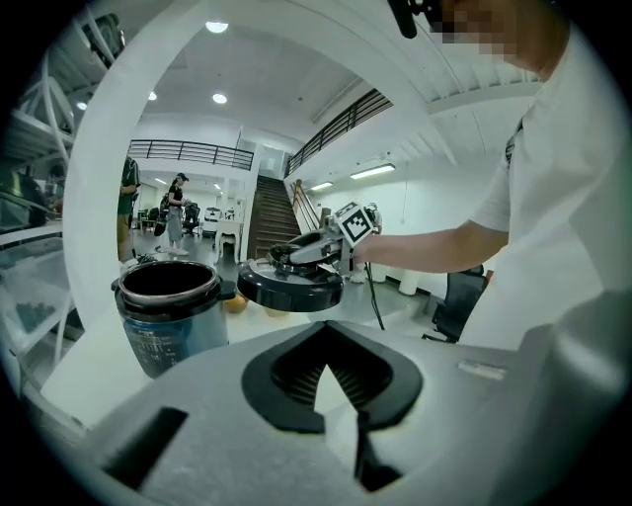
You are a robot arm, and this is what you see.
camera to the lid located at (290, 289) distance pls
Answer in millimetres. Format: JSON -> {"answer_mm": 247}
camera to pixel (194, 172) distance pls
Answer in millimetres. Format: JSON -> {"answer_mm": 4236}
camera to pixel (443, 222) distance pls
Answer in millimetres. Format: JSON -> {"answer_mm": 2140}
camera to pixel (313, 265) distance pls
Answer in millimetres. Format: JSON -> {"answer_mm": 338}
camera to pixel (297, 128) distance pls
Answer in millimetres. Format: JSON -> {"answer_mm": 5484}
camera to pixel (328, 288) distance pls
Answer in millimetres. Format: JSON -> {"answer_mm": 282}
